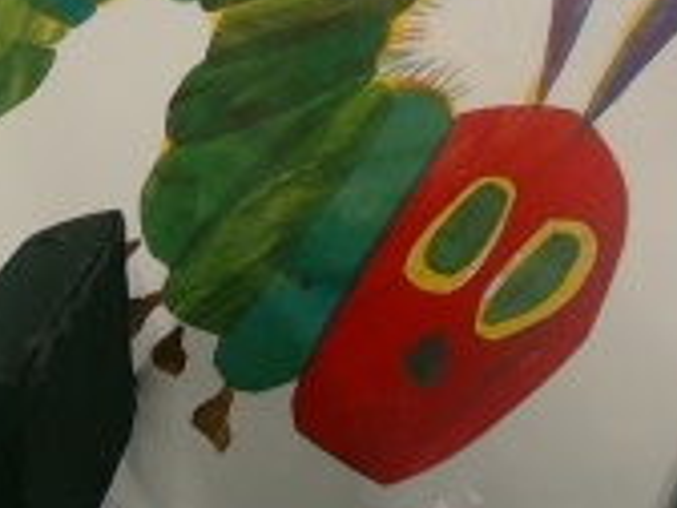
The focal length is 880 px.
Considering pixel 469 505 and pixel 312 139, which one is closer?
pixel 469 505

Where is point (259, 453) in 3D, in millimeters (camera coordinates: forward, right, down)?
(89, -8, 20)

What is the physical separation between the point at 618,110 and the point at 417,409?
0.113ft

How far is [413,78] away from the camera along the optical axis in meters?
0.097

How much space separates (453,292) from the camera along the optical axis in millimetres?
86

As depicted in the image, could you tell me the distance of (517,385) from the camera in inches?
3.14

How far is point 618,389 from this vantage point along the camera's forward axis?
0.250ft

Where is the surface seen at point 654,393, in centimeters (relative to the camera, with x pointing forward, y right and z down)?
(7.5, 2.7, 1.2)

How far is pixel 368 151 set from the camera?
9.6 cm

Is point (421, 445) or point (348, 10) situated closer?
point (421, 445)

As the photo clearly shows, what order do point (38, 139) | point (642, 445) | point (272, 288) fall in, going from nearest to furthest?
1. point (642, 445)
2. point (272, 288)
3. point (38, 139)

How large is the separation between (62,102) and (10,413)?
0.094 metres

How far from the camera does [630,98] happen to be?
8.4 cm

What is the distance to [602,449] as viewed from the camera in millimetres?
75

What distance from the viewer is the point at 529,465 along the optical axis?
7.7cm

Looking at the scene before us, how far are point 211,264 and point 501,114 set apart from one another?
0.037 metres

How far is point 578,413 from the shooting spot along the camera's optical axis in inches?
3.03

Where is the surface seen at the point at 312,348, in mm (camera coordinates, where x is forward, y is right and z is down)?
(90, -3, 10)

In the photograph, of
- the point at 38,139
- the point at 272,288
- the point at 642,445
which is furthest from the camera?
the point at 38,139

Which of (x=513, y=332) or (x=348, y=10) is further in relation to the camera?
(x=348, y=10)

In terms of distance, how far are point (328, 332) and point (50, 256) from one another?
29 millimetres

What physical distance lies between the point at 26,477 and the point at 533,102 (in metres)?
0.059

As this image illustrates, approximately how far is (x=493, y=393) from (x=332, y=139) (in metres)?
0.035
